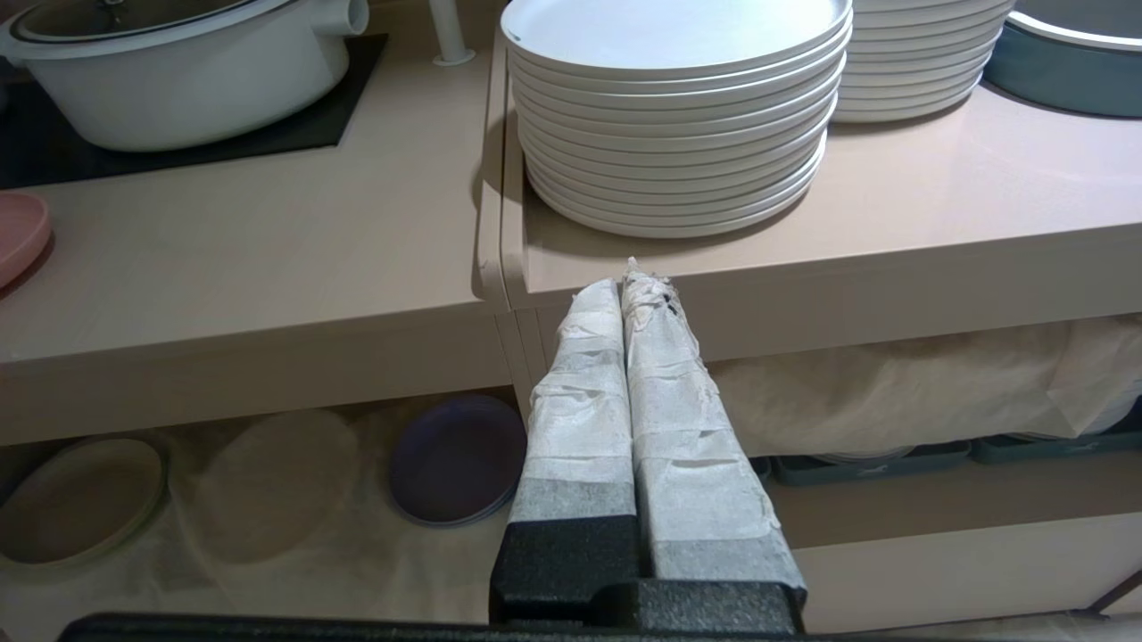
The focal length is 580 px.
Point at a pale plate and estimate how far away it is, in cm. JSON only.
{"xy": [596, 38], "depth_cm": 36.5}
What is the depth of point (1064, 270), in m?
0.405
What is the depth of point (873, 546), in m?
0.721
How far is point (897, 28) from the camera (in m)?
0.436
